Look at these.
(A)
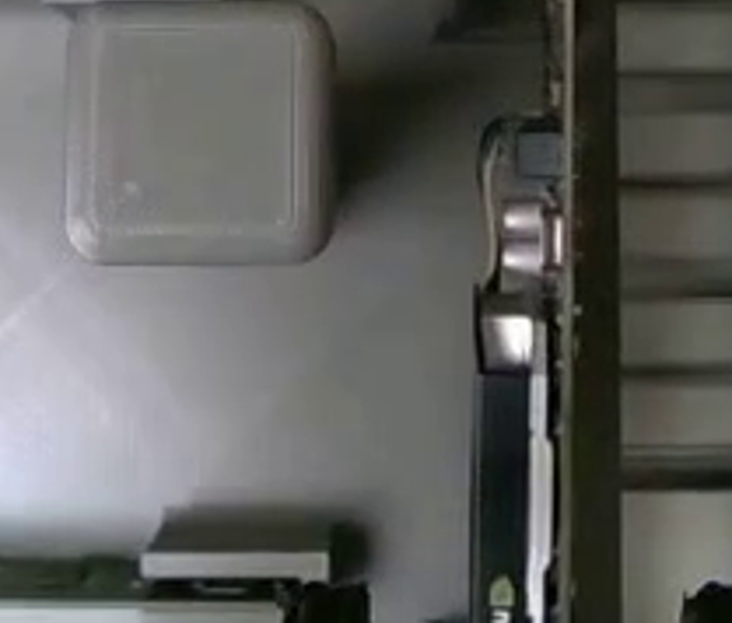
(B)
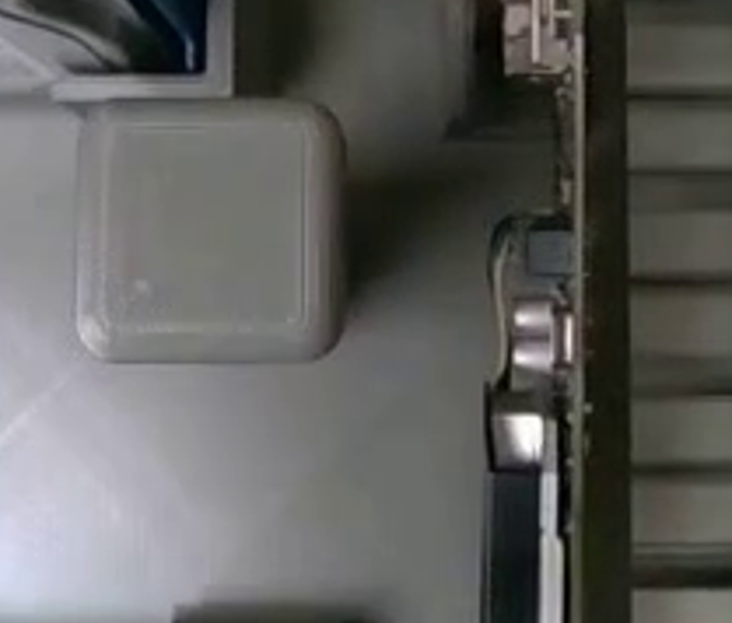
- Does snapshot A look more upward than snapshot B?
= no
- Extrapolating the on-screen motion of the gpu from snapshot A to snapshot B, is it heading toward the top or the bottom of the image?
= the bottom
